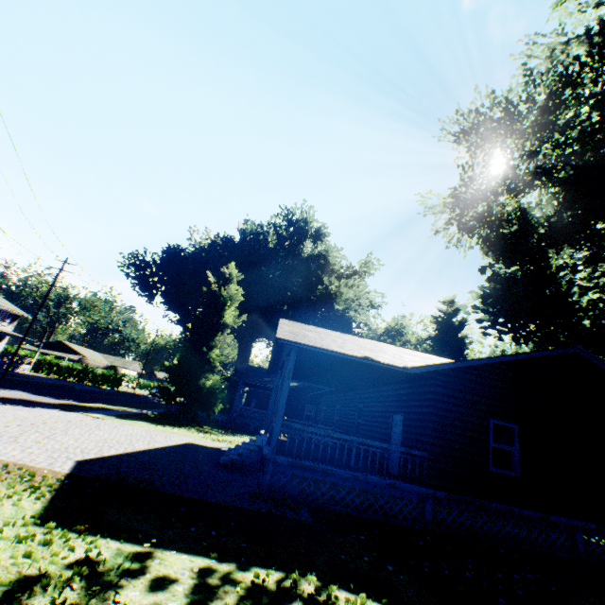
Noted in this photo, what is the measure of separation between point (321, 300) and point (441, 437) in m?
39.0

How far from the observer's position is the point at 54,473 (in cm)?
691

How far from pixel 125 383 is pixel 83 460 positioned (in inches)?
3048

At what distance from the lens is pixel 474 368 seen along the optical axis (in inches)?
426

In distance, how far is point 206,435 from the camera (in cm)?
1928

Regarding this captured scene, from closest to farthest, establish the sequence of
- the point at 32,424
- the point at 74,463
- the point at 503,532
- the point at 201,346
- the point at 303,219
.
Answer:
the point at 74,463, the point at 503,532, the point at 32,424, the point at 201,346, the point at 303,219

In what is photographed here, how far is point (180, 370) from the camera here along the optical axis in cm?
2481

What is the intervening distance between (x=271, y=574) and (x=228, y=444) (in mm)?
13734

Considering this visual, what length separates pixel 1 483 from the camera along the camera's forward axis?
577 cm

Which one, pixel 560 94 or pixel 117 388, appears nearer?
pixel 560 94

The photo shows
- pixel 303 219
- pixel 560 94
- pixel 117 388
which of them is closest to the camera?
pixel 560 94

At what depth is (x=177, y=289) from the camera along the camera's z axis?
46469 mm

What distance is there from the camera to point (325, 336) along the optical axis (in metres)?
13.0

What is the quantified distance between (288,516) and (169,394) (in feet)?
58.5

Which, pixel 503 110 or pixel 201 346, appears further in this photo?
pixel 201 346

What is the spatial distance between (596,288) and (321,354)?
15.1 m

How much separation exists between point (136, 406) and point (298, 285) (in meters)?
33.1

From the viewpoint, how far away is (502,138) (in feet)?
70.0

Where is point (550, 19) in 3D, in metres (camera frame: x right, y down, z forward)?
(14.59, -16.64, 17.78)

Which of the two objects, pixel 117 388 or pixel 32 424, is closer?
pixel 32 424

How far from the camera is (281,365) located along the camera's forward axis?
1536 centimetres

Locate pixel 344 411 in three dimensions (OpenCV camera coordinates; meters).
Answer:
(2.79, 7.23, 20.03)

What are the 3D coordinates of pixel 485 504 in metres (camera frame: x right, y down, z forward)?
(5.62, 6.20, 9.30)
